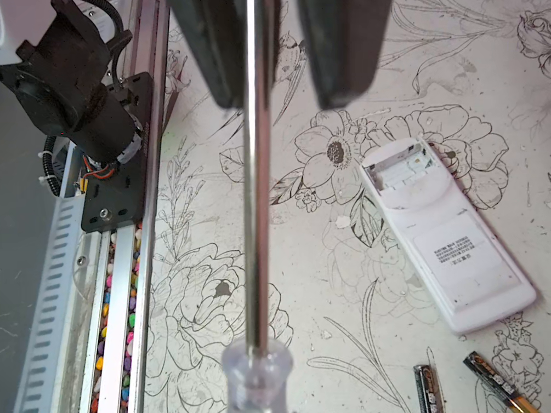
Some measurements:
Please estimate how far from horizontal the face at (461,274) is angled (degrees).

Approximately 3 deg.

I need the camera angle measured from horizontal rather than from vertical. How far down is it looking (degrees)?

Approximately 56 deg.

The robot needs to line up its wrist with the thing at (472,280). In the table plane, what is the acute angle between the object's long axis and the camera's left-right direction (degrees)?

Approximately 70 deg.

